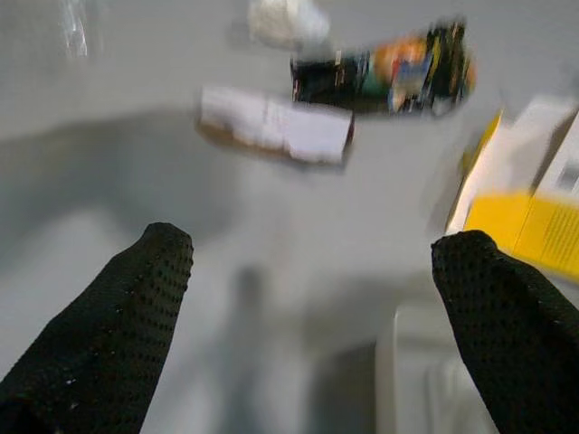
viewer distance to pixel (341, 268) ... 16.7 centimeters.
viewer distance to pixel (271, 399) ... 13.3 centimeters.
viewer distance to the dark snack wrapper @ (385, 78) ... 20.7 centimeters.
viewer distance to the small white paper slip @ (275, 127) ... 19.6 centimeters.
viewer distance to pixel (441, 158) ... 21.6 centimeters.
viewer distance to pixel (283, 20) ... 24.9 centimeters.
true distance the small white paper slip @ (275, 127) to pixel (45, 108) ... 14.5 centimeters.
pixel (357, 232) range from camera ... 18.0 centimeters.
